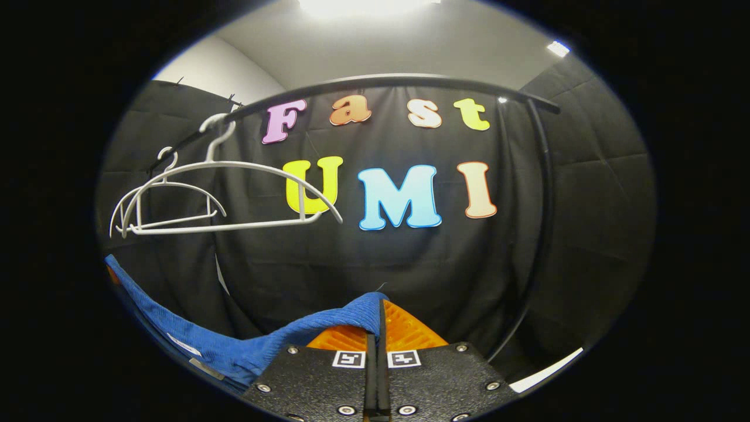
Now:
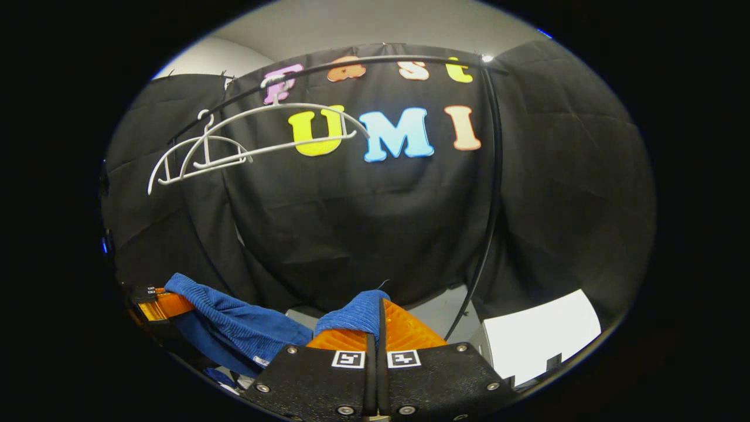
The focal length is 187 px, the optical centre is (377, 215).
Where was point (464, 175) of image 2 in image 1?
[475, 248]
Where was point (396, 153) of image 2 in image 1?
[396, 222]
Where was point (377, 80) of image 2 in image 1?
[383, 126]
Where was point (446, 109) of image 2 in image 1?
[459, 166]
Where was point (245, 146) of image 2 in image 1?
[237, 189]
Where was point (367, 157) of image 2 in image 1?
[362, 224]
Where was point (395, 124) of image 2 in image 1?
[398, 185]
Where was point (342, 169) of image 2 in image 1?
[334, 234]
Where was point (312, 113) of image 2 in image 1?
[308, 164]
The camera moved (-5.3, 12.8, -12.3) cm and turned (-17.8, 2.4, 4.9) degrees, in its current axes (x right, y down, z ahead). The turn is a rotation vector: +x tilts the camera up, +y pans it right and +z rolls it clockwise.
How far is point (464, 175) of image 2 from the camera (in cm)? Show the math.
Match in image 1: (475, 248)
Lens distortion: too large to triangulate
Depth by eye ≈ 94.7 cm
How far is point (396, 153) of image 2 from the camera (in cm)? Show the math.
Match in image 1: (396, 222)
Lens distortion: too large to triangulate
Depth by eye ≈ 90.6 cm
